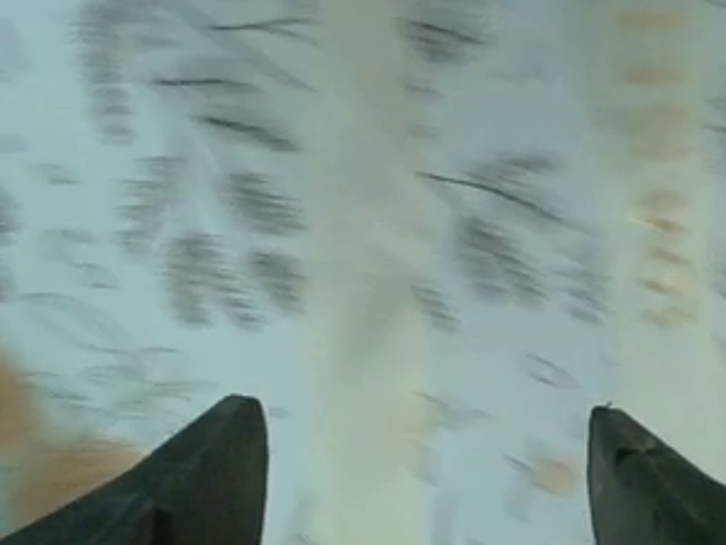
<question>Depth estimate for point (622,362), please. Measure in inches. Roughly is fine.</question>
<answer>8 inches</answer>
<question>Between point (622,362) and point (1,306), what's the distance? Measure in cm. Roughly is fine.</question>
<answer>13 centimetres</answer>
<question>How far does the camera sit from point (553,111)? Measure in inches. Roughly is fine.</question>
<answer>7 inches</answer>
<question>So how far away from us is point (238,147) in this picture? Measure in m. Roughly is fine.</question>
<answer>0.18 metres</answer>
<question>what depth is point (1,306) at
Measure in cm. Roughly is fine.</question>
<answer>19 centimetres</answer>
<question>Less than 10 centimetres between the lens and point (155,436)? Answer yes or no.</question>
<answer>no</answer>
